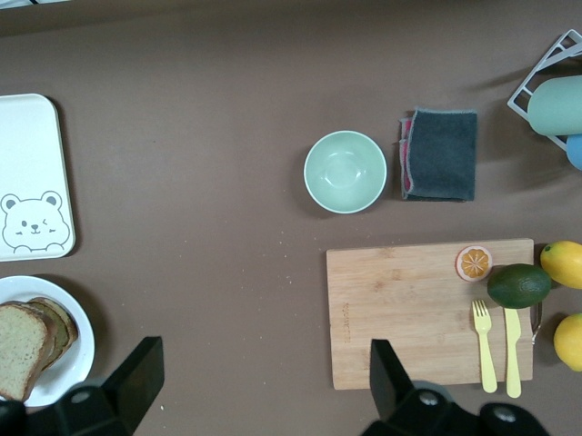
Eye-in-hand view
How far into the scene is pixel (x=179, y=180), counting from the camera? Roughly is fine. Tell me briefly. Maybe 58cm.
Range to pixel (x=353, y=133)? Roughly is fine. Tell me briefly. Depth: 51cm.
Please report the distance between the lens and pixel (x=259, y=413). Roughly is fine. Tell me briefly. Maybe 61cm.
Guess how far pixel (x=372, y=297) is from the lens. Roughly is fine. Answer in a sentence. That's 57cm.
What is the depth value of pixel (x=369, y=51)? Roughly is fine. Tell me briefly. 55cm from the camera.
Tell me the distance from the viewpoint to pixel (x=326, y=383). Roughly is fine. Tell me briefly. Close to 60cm.
What depth does the camera see pixel (x=558, y=403) at? Roughly is fine. Answer in a sentence. It's roughly 59cm from the lens.
